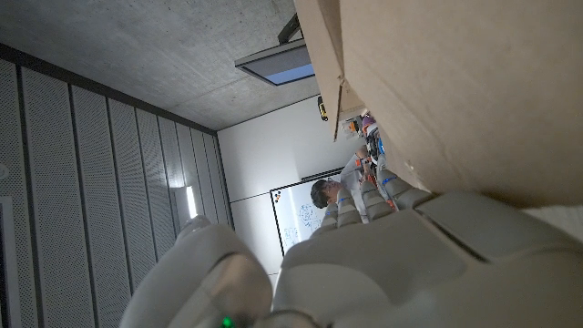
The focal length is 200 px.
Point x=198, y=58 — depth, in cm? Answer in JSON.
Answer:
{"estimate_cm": 138.8}
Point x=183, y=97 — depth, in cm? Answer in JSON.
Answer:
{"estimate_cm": 175.1}
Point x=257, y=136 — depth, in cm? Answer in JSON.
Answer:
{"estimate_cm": 242.1}
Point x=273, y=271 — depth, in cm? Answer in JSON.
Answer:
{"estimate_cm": 227.8}
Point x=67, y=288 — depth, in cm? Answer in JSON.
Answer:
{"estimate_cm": 100.6}
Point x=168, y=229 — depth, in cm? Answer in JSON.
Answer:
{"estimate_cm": 161.7}
